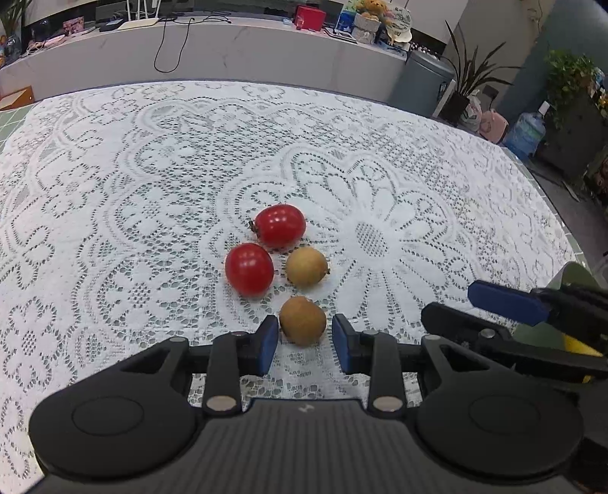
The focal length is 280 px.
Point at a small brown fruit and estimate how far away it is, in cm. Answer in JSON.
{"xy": [303, 319], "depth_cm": 15.3}
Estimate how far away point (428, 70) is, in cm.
106.5
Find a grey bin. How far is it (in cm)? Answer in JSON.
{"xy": [417, 89], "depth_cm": 118.0}
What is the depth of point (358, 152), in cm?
30.6
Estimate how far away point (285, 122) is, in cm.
30.8
